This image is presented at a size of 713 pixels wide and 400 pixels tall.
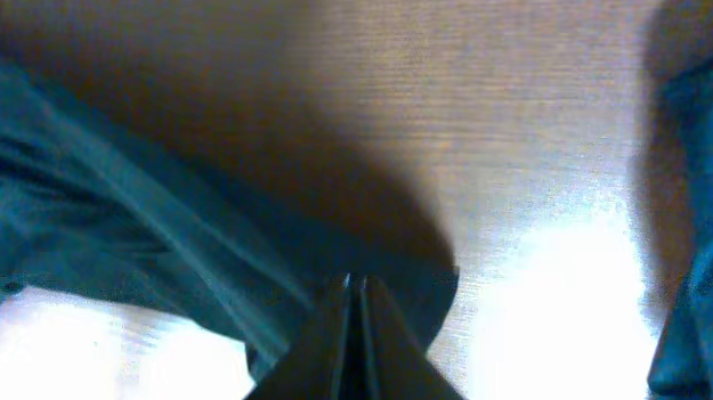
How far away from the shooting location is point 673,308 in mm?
178

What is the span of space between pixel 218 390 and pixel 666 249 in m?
0.32

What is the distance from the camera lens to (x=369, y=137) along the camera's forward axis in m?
0.20

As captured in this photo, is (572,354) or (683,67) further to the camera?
(572,354)

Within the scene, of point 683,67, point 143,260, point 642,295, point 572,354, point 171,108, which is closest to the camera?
point 683,67

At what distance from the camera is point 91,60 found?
23.9 centimetres

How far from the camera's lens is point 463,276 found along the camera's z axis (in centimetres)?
20.6

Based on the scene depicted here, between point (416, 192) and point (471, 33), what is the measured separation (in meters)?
0.08

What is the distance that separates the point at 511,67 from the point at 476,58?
0.02 meters

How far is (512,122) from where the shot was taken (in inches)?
6.89

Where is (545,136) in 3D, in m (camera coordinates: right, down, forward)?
(0.089, -0.030, 0.173)

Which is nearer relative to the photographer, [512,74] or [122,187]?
[512,74]

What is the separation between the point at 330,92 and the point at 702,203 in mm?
168

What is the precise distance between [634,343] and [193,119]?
0.28 m

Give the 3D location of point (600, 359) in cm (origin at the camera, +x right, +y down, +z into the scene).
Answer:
(13.1, 8.6, 19.7)

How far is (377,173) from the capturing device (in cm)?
20.3

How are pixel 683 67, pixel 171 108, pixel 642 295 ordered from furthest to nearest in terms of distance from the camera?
pixel 171 108, pixel 642 295, pixel 683 67

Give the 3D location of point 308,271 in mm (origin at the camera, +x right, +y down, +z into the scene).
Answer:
(-29, 44, 225)

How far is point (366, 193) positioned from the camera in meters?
0.21

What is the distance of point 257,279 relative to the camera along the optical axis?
23.6 centimetres

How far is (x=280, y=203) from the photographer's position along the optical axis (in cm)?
22.9

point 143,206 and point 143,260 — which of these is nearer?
point 143,206

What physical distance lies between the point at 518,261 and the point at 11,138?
359mm
